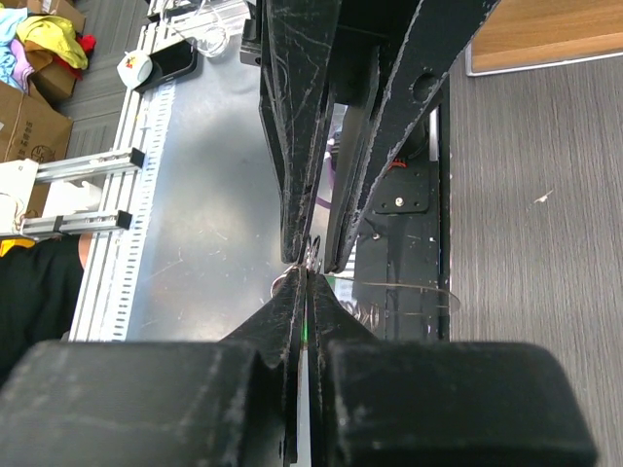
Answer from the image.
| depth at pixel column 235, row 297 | 53 centimetres |
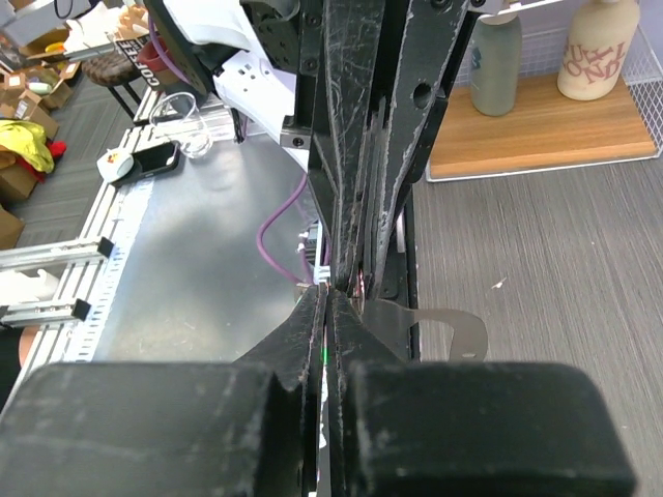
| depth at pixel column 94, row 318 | 63 centimetres |
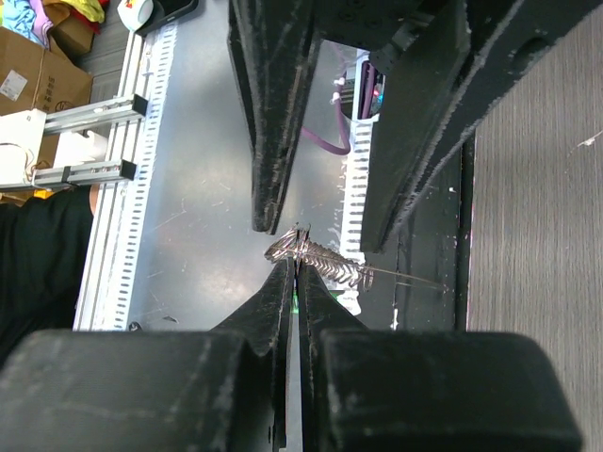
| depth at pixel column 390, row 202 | 12 centimetres |
